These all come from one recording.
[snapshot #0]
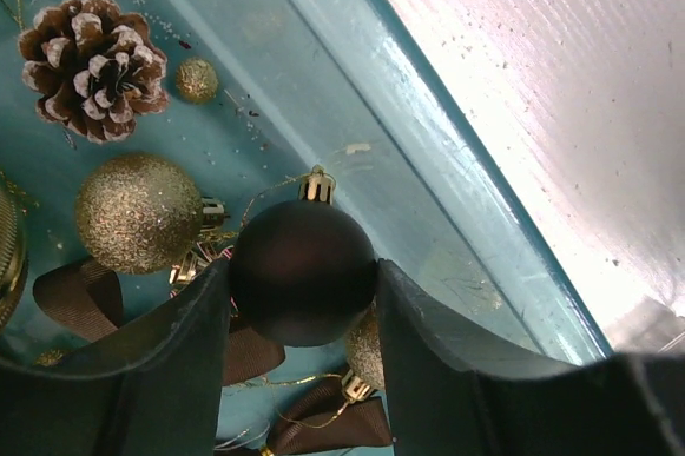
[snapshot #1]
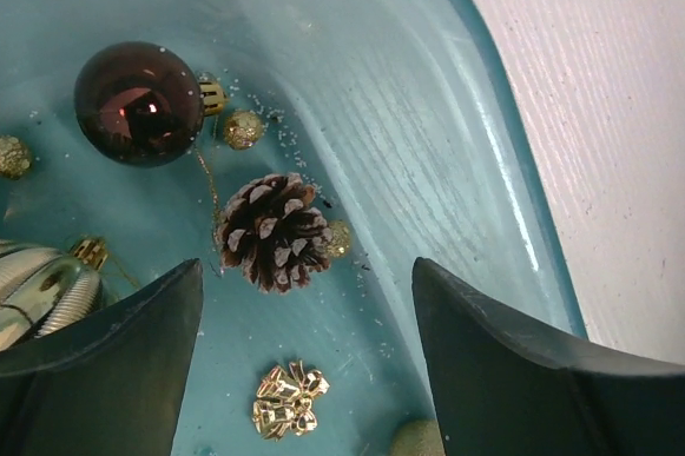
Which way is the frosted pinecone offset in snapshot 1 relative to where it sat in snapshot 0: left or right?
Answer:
right
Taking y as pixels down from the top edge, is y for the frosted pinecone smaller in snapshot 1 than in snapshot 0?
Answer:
no
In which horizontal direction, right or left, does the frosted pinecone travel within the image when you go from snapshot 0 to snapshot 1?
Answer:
right
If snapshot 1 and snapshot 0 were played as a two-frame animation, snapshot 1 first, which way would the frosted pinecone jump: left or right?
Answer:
left
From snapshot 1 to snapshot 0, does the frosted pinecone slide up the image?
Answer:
yes
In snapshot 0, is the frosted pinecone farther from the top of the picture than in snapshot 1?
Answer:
no
